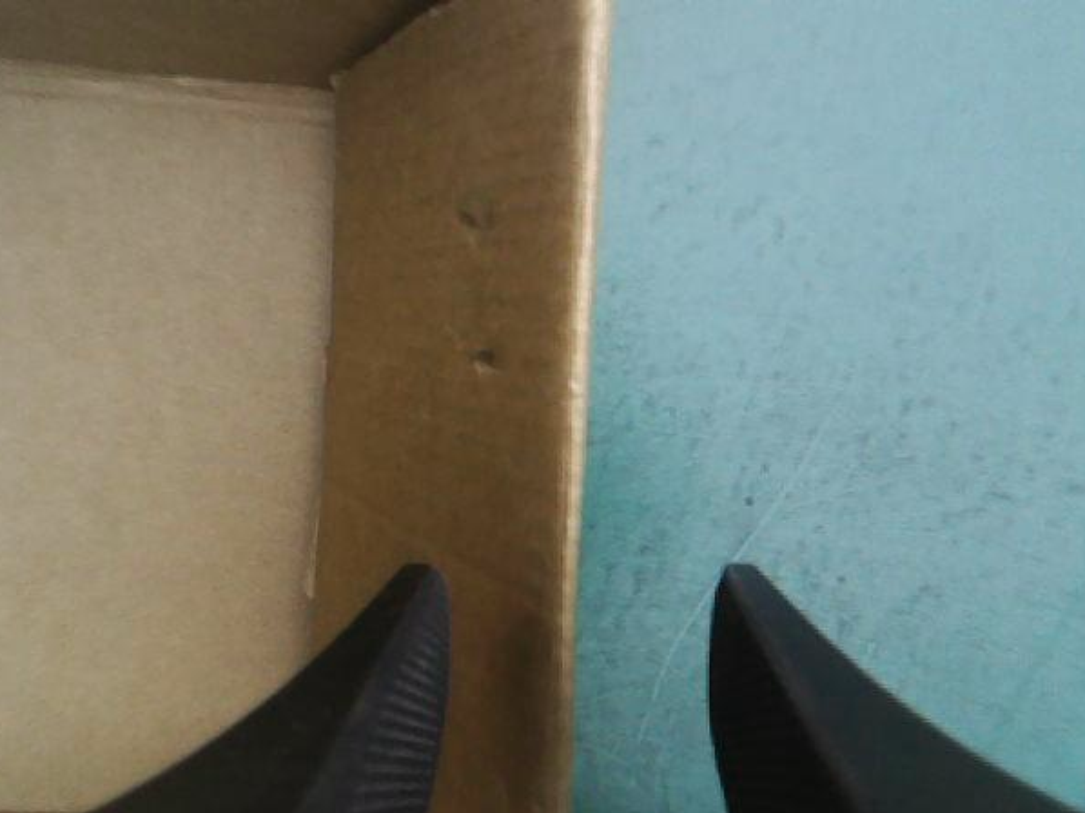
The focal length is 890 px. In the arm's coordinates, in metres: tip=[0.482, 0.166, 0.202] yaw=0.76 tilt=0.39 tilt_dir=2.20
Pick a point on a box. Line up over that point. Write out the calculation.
Box: at (459, 363)
Spot straight below the gripper: (575, 628)
Gap right in the picture ≈ -0.018 m
Gap up in the picture ≈ 0.038 m
Picture right, in the arm's axes = (cos(yaw), sin(yaw)) = (cos(0.76), sin(0.76)) = (0.725, 0.689)
Picture up, in the arm's axes = (-sin(yaw), cos(yaw)) = (-0.689, 0.725)
Move = gap right × picture right + gap up × picture up = -0.018 × (0.725, 0.689) + 0.038 × (-0.689, 0.725) = (-0.039, 0.015) m
Target = tip + move = (0.482, 0.166) + (-0.039, 0.015) = (0.443, 0.181) m
Length of the move = √((-0.039)² + 0.015²) = 0.042 m
Lined up to begin with (within 0.02 m)? 0.042 ≥ 0.02, so no
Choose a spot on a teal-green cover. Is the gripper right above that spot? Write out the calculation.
Teal-green cover: at (859, 329)
Spot straight below the gripper: (575, 628)
Gap right in the picture ≈ 0.079 m
Gap up in the picture ≈ 0.053 m
Picture right, in the arm's axes = (cos(yaw), sin(yaw)) = (cos(0.76), sin(0.76)) = (0.725, 0.689)
Picture up, in the arm's axes = (-sin(yaw), cos(yaw)) = (-0.689, 0.725)
Move = gap right × picture right + gap up × picture up = 0.079 × (0.725, 0.689) + 0.053 × (-0.689, 0.725) = (0.021, 0.093) m
Target = tip + move = (0.482, 0.166) + (0.021, 0.093) = (0.503, 0.259) m
Length of the move = √(0.021² + 0.093²) = 0.095 m
Lined up (within 0.02 m)? 0.095 ≥ 0.02, so no
